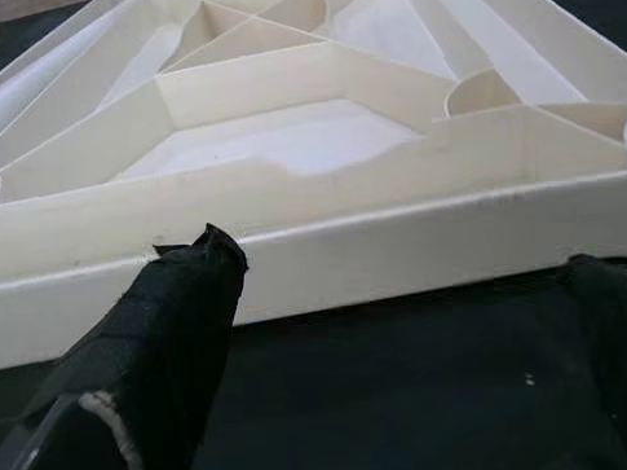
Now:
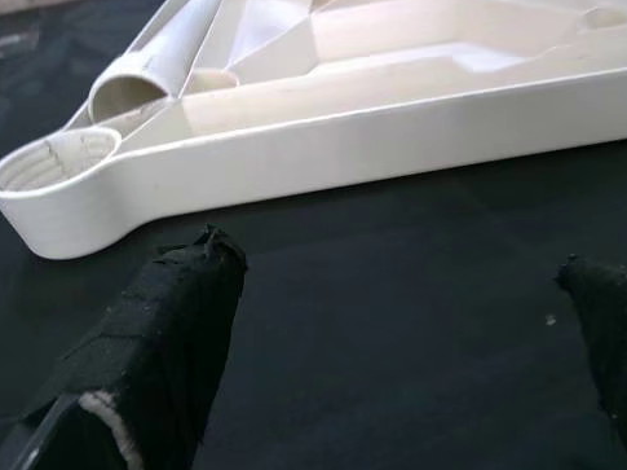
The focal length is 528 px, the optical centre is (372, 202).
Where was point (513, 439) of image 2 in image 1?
out of view
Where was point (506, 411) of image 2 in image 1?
out of view
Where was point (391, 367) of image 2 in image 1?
out of view
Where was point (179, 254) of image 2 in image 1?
on the gripper
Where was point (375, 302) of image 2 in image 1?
out of view
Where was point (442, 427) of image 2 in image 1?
out of view
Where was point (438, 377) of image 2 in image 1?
out of view
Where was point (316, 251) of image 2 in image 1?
out of view
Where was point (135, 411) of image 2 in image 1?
on the gripper
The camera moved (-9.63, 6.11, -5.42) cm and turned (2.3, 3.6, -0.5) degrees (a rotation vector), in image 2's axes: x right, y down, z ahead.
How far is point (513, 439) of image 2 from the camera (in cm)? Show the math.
Match in image 1: out of view, so can't triangulate
Depth by eye: about 12.0 cm
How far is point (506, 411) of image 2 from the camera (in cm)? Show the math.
Match in image 1: out of view, so can't triangulate
Depth by eye: about 12.6 cm
